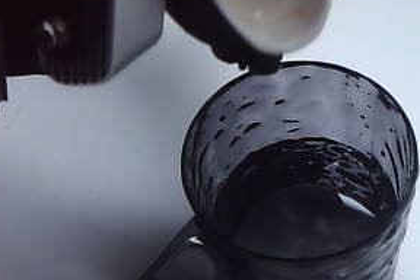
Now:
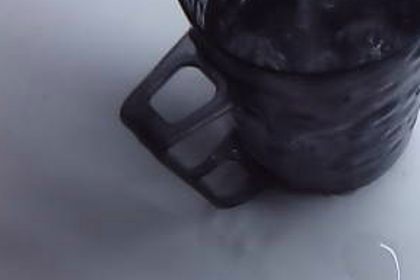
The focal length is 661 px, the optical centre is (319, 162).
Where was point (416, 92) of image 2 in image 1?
[389, 263]
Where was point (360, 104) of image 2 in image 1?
[340, 279]
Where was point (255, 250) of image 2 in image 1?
out of view
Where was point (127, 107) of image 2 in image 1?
out of view
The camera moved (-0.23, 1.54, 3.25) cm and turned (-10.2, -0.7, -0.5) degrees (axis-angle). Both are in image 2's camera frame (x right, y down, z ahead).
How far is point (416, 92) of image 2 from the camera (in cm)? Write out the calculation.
Match in image 1: (389, 263)
Lens distortion: small
Corrected for the turn = (389, 263) rotated by (10.2, 0.7, 0.5) degrees = (396, 145)
Parallax in y = 145 - 92 = 53 px
Pixels from centre = 145 - 162 = -17 px
Depth = (focal length · move down - pixels from centre · move ahead) / parallax = (661 · 1.54 - (-17) · 3.25) / 53 = (1017.94 - (-55.25)) / 53 = 1073.19 / 53 = 20.2 cm
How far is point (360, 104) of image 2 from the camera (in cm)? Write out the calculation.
Match in image 1: (340, 279)
Lens distortion: small
Corrected for the turn = (340, 279) rotated by (10.2, 0.7, 0.5) degrees = (347, 160)
Parallax in y = 160 - 104 = 56 px
Pixels from centre = 160 - 162 = -2 px
Depth = (focal length · move down - pixels from centre · move ahead) / parallax = (661 · 1.54 - (-2) · 3.25) / 56 = (1017.94 - (-6.5)) / 56 = 1024.44 / 56 = 18.3 cm
